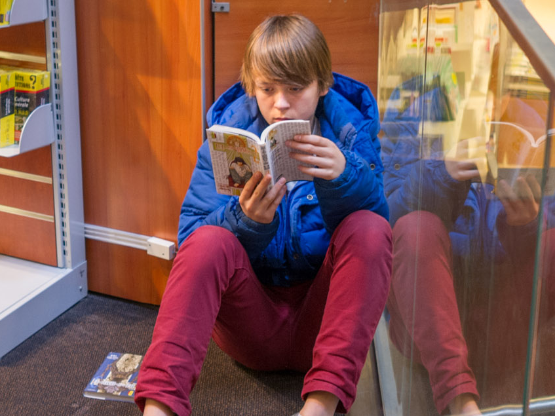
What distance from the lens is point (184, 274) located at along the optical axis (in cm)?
208

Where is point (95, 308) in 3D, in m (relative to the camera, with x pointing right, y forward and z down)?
(-0.61, 2.97, 0.34)

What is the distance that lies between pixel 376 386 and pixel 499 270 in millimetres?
1507

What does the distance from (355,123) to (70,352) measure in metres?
1.11

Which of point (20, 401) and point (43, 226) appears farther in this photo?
point (43, 226)

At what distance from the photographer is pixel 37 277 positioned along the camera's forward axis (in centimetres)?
290

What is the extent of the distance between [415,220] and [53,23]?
1397 mm

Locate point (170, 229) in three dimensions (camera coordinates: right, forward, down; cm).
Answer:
(-35, 287, 7)

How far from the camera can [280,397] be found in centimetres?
245

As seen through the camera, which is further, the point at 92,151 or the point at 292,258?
the point at 92,151

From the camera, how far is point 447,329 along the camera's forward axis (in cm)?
143

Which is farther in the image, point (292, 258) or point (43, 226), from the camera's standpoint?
point (43, 226)

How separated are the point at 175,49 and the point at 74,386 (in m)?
1.02

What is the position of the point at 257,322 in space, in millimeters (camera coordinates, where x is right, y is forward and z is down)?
(-54, 2345, 300)

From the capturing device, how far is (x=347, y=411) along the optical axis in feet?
7.33

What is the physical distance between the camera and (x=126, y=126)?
9.21 ft

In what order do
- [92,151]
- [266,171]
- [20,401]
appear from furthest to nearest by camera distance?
1. [92,151]
2. [20,401]
3. [266,171]

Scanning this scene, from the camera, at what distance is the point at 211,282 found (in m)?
2.09

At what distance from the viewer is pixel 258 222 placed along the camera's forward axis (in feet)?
7.03

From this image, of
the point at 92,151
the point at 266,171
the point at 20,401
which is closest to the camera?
the point at 266,171

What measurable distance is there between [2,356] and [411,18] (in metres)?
1.57

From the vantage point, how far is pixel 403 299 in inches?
76.4

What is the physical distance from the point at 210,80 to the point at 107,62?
1.10 ft
